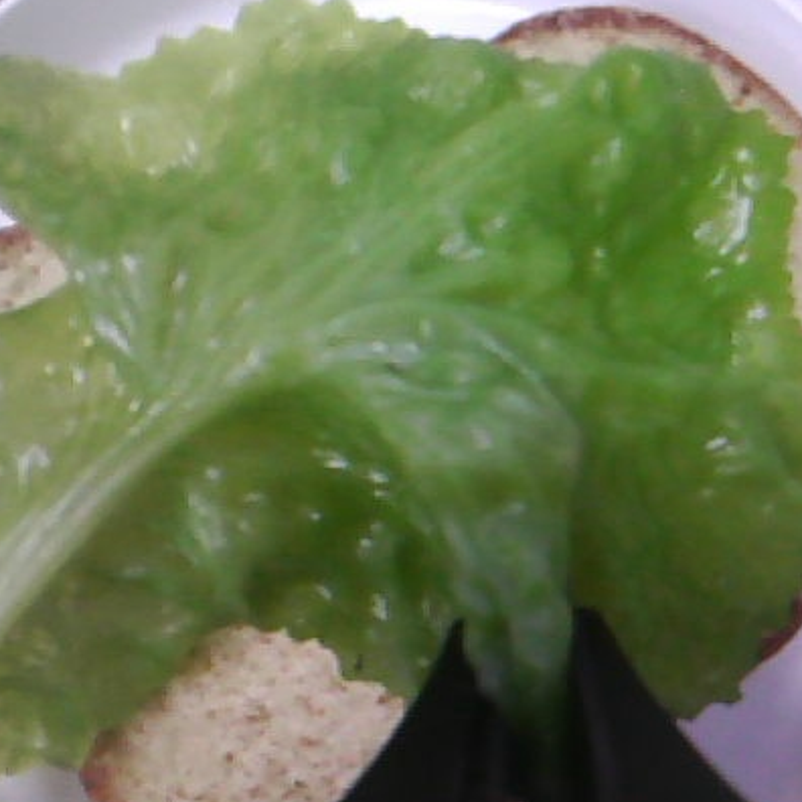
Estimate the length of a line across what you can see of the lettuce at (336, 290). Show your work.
True size ≈ 9.3 cm
Opposite edges: (310, 2), (371, 674)
Apparent size = √((371 - 310)² + (674 - 2)²) = 675 px
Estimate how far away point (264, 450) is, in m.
0.117
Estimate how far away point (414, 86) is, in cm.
13.5
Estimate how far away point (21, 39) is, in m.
0.158
